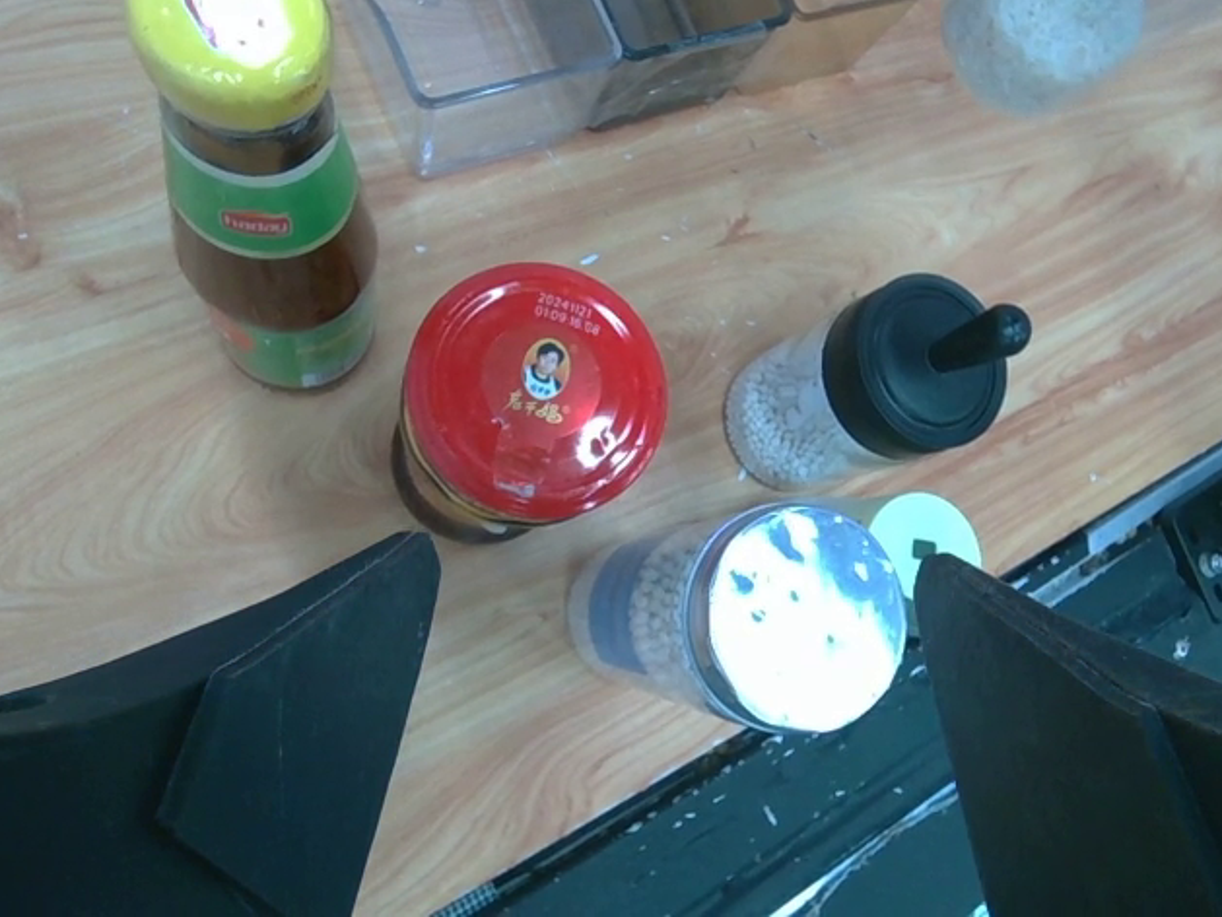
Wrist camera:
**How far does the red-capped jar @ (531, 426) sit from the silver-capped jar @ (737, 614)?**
approx 6.7 centimeters

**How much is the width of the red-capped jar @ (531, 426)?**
roughly 6.6 centimeters

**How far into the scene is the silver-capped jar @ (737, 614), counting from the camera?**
Depth: 20.2 centimeters.

